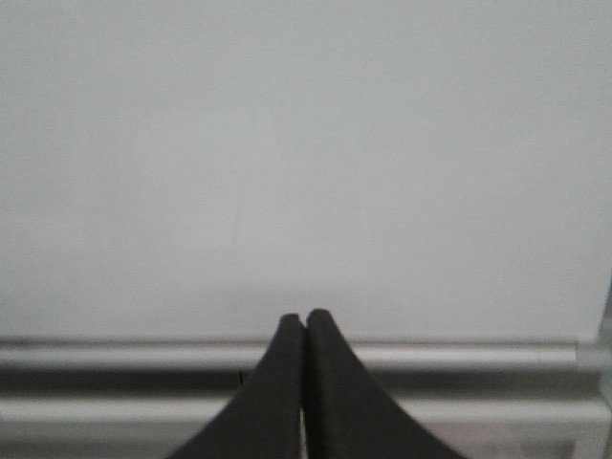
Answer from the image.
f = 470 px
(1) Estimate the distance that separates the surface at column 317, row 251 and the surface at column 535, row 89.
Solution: About 16.5 cm.
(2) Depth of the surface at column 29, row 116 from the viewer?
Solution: About 28.4 cm.
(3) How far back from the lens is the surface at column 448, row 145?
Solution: About 29.1 cm.
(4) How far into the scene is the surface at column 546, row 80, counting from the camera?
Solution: About 27.5 cm.
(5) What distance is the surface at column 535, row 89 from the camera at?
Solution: About 27.7 cm.
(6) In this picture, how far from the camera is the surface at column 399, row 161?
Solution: About 29.5 cm.
